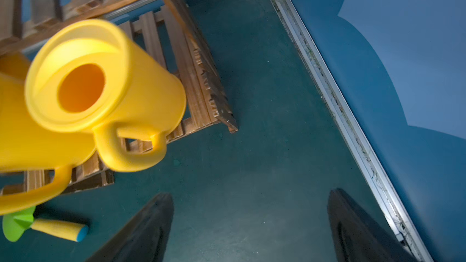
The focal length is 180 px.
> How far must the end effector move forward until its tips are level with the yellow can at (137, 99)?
~8.6 centimeters.
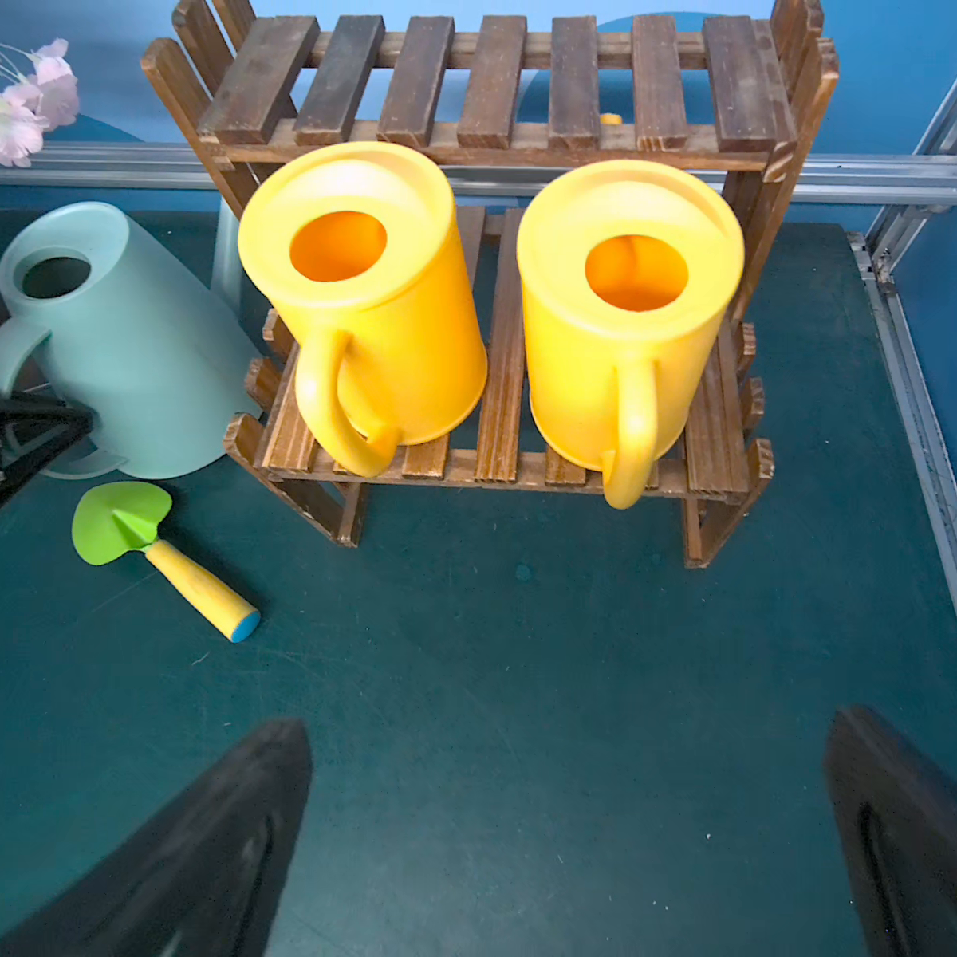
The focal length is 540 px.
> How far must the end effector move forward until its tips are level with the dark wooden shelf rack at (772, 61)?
~26.3 centimeters.
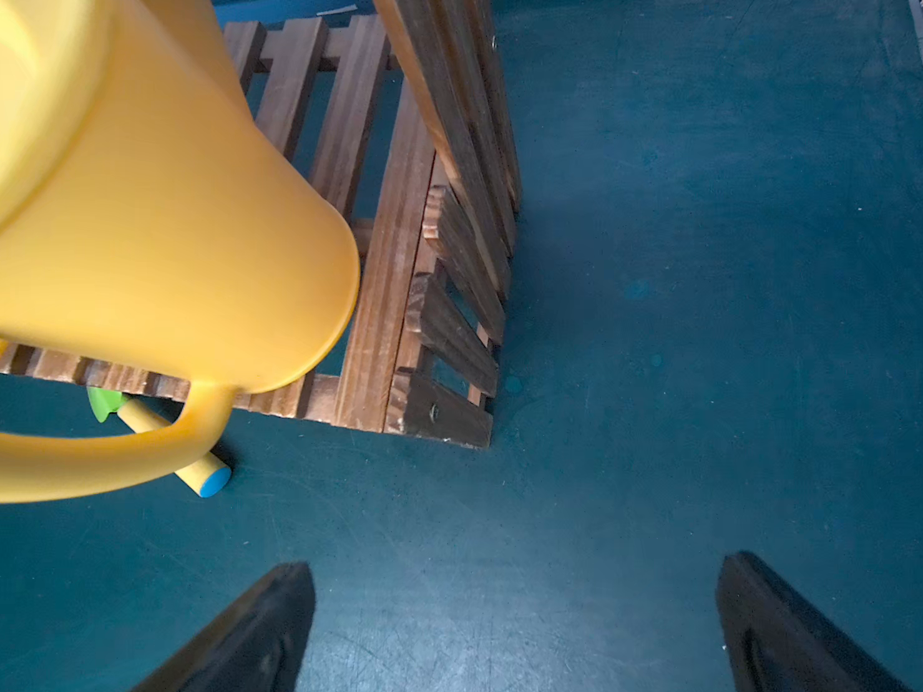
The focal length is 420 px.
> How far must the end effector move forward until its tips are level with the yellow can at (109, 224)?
~3.7 centimeters.
